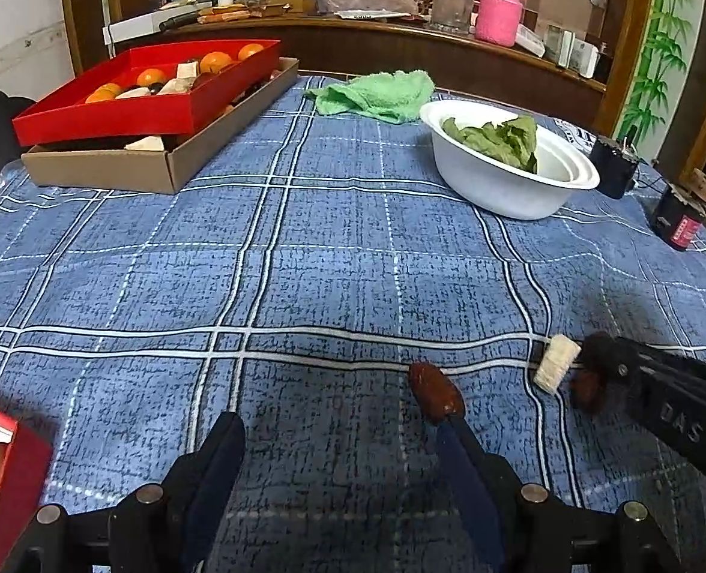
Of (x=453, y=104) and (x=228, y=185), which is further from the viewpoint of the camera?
(x=453, y=104)

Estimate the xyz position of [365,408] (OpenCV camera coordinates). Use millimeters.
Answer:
(5, 51, 149)

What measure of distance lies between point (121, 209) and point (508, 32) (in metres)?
0.694

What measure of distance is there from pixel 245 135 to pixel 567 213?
0.311 m

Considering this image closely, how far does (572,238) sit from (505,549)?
0.873ft

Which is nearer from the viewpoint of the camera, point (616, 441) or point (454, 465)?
point (454, 465)

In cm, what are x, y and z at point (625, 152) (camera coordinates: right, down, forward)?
(30.5, -15.9, 31.1)

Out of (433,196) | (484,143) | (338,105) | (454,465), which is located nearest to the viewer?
(454,465)

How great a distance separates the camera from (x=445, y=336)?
7.11 inches

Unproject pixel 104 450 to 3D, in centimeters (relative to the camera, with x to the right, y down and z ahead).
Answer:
(-10.7, 6.8, 12.2)

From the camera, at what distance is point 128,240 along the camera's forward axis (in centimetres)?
21.7

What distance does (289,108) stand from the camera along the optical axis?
0.389 m

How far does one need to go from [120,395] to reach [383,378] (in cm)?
12.3

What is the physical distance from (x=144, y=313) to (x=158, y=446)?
7.8 centimetres

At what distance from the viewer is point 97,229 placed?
0.225 meters

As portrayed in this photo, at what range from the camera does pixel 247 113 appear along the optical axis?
0.332m

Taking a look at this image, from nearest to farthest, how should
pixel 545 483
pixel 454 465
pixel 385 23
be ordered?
pixel 454 465 < pixel 545 483 < pixel 385 23

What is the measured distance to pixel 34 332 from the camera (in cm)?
15.9

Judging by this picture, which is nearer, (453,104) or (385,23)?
(453,104)

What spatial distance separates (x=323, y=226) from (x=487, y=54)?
57.6cm

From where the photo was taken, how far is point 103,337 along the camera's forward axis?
0.162 meters

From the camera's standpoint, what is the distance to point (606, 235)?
10.74 inches

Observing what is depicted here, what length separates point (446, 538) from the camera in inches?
4.43
